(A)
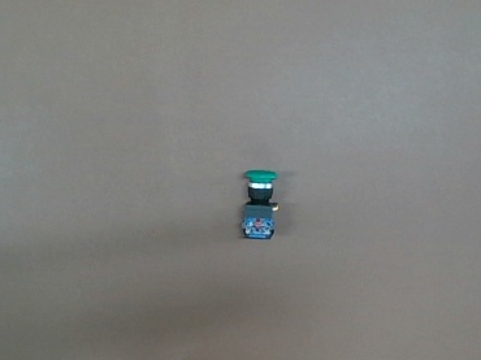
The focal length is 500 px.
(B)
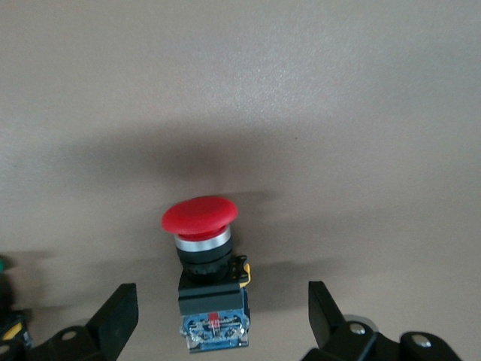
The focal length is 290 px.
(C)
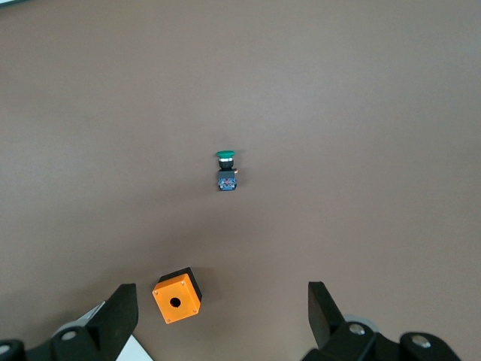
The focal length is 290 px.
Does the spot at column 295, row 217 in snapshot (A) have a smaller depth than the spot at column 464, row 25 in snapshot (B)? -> no
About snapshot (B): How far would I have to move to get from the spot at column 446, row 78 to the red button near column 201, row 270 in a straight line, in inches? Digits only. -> 6.6
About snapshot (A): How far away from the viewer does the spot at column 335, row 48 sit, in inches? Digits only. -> 23.2
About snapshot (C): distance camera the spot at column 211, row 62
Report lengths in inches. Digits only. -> 22.6
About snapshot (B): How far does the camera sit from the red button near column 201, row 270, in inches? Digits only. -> 5.9
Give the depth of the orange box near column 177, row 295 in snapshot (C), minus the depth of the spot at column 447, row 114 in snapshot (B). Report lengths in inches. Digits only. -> 17.0
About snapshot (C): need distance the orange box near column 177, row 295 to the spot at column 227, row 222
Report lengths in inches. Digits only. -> 7.1
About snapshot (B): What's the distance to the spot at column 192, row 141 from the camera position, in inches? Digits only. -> 6.3
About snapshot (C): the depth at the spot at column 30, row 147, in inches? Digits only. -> 23.8
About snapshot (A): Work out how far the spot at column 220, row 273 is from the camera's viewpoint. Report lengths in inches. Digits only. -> 24.5
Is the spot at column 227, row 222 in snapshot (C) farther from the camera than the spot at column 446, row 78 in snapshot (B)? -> yes
